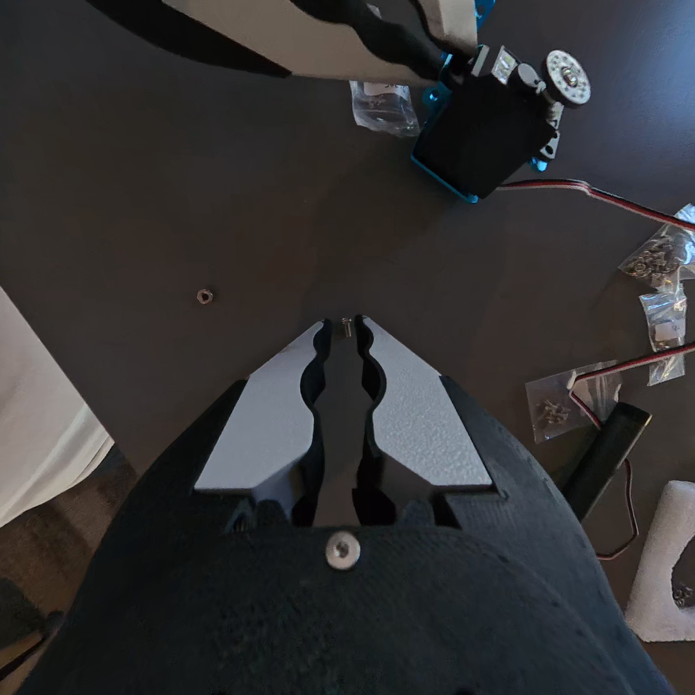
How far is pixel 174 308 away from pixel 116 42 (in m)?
0.115

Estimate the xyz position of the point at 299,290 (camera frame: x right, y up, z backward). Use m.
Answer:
(-0.025, 0.030, -0.153)

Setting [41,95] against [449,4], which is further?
[41,95]

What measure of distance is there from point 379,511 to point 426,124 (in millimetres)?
205

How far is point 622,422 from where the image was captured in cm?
18.0

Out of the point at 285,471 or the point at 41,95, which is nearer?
the point at 285,471

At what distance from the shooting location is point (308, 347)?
0.111m

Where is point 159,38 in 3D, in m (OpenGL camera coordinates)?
(-0.060, 0.099, -0.093)

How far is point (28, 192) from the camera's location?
0.129 m

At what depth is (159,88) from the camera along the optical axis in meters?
0.131

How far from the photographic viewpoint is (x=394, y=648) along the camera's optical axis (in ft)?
0.132

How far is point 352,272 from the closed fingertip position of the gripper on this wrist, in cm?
2.8

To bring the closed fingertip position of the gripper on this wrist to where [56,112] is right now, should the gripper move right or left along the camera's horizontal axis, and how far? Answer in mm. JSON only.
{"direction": "left", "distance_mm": 125}

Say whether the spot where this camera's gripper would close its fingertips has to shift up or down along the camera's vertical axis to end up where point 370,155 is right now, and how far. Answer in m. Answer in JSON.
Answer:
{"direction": "up", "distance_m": 0.085}

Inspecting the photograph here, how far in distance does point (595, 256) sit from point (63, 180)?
0.281 meters

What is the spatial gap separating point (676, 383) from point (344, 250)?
241 mm

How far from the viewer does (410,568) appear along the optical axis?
0.157 ft

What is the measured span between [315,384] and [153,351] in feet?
0.314

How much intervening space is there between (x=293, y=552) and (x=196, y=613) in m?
0.015

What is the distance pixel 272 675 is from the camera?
1.50 inches

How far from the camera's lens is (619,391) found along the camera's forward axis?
0.629 ft

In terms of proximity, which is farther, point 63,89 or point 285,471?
point 63,89

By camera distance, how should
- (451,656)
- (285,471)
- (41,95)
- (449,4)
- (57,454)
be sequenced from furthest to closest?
1. (57,454)
2. (41,95)
3. (449,4)
4. (285,471)
5. (451,656)

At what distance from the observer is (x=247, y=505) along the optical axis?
62 mm

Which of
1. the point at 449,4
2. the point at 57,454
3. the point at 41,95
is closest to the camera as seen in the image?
the point at 449,4

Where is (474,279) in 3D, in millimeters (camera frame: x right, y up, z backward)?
(73, 39, -167)

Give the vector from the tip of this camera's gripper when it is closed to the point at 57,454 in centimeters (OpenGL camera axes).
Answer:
(-16.3, -7.4, -1.2)
